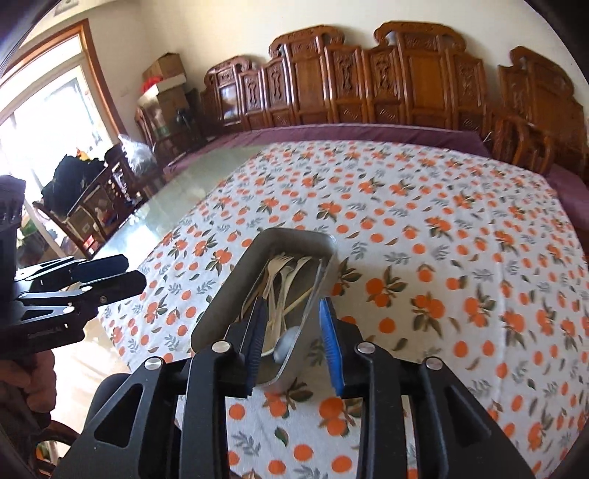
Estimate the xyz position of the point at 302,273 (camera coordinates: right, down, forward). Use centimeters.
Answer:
(1.3, 3.4, 31.7)

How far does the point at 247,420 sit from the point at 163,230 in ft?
1.701

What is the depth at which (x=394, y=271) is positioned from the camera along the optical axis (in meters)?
0.293

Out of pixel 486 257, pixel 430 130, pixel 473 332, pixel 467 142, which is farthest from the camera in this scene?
pixel 430 130

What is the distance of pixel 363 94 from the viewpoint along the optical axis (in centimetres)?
102.1

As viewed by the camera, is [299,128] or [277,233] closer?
[277,233]

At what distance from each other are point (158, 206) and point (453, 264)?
83.1 centimetres

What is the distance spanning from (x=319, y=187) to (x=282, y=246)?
20.5cm

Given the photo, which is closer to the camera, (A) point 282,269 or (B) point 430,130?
(A) point 282,269

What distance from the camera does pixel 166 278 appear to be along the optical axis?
0.400 metres

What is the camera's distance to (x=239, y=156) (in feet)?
2.589

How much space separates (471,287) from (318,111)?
4.374ft

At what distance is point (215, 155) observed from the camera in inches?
35.02

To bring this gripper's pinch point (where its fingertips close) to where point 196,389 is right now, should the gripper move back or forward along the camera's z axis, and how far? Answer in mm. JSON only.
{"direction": "back", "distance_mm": 76}

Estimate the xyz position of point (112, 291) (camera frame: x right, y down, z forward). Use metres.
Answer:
(-0.126, 0.030, 0.119)

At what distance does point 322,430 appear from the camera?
0.176 m

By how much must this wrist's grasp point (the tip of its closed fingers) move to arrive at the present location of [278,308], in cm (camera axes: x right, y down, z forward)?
(-1.9, 3.9, 14.8)

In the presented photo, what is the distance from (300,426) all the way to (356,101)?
140.1cm

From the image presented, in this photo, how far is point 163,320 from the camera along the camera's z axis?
0.326m

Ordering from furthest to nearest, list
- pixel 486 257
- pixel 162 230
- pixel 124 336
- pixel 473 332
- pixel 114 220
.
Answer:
pixel 114 220, pixel 162 230, pixel 124 336, pixel 486 257, pixel 473 332

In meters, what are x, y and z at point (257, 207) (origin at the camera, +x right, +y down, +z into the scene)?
(-0.078, -0.091, 0.491)

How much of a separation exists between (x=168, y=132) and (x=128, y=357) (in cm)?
185.1

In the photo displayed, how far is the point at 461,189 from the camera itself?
14.82 inches

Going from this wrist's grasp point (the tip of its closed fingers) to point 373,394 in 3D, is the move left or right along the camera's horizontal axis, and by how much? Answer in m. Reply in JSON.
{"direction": "right", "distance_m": 0.022}

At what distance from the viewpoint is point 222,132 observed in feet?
5.517

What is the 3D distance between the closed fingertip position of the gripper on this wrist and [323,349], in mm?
144

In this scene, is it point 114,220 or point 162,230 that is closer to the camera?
point 162,230
